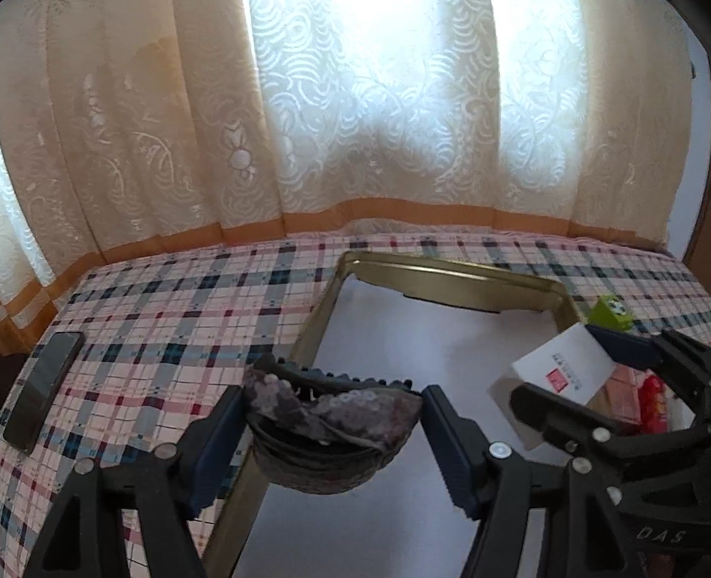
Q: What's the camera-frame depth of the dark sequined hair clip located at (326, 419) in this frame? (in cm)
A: 9.4 cm.
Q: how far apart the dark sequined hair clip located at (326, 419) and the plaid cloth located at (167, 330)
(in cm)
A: 23.5 cm.
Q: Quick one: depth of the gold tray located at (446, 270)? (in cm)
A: 24.6 cm.
